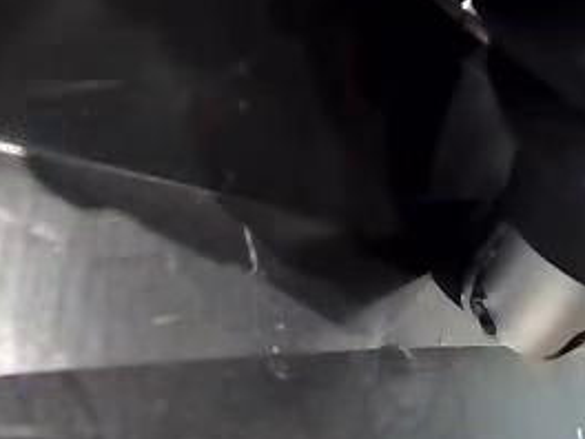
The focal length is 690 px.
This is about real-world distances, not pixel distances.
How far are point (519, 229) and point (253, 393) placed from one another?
39 mm

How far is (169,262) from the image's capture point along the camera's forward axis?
74mm

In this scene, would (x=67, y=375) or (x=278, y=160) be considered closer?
(x=67, y=375)

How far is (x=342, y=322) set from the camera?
0.294ft

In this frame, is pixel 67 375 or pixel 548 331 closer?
pixel 67 375

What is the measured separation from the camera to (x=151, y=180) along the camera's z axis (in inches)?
3.01

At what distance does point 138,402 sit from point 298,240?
0.101 ft

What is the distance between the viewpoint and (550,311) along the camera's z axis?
0.091 meters

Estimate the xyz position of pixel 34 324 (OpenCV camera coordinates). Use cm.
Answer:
(-2.3, 0.9, 6.4)

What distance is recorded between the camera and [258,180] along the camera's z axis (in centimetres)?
8.7

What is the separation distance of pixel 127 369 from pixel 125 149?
0.076 ft

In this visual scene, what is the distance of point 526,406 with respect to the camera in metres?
0.107

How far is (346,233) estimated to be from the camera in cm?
9.4

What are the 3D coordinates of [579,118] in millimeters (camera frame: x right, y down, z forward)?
(29, -10, 69)

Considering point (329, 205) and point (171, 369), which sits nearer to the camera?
point (171, 369)

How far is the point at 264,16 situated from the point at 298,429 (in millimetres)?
51

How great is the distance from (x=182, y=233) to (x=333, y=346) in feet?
0.081

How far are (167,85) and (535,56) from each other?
4.0 cm

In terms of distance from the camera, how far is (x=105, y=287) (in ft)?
0.226

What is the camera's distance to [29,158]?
2.71 inches

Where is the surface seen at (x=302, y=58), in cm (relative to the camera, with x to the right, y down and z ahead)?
(0.2, -2.1, 9.3)
